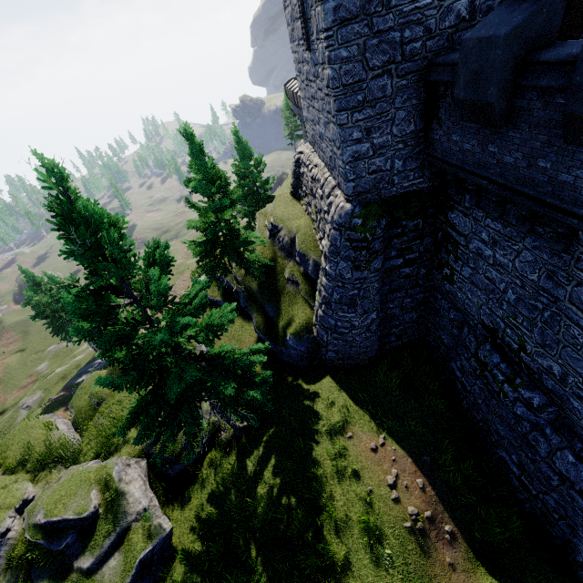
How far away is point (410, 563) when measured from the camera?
28.8 ft

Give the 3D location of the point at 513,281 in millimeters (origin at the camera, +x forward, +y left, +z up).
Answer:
(8875, -6753, 319)

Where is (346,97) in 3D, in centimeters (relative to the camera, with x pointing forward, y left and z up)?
(917, -173, 609)

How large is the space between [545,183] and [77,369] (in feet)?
180

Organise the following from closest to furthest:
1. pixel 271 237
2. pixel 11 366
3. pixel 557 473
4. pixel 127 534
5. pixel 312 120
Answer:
1. pixel 557 473
2. pixel 127 534
3. pixel 312 120
4. pixel 271 237
5. pixel 11 366

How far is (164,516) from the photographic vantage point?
11.5 meters

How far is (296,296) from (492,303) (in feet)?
30.9

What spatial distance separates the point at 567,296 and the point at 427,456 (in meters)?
7.15

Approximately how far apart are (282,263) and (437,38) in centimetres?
1212

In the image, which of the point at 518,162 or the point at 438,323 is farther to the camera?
the point at 438,323

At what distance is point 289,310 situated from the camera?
16.7 m

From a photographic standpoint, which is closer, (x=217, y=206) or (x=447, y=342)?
(x=447, y=342)

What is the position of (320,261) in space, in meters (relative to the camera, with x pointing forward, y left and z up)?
(14.72, -1.45, 1.49)

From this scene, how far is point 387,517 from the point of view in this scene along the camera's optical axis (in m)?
9.60

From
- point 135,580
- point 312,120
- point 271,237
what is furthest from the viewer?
point 271,237

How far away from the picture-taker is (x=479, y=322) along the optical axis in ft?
36.8

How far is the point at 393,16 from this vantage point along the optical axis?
26.5 ft

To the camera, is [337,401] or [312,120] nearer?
[337,401]

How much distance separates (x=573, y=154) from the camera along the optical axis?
18.6ft

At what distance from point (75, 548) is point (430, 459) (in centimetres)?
1348

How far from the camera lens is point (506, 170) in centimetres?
728

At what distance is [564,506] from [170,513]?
46.1 ft

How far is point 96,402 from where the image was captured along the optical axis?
19.0 meters
